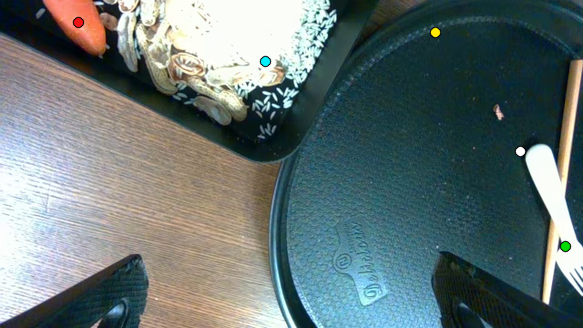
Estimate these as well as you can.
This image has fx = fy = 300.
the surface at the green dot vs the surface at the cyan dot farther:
surface at the green dot
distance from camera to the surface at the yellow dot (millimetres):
223
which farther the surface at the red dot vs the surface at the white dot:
surface at the white dot
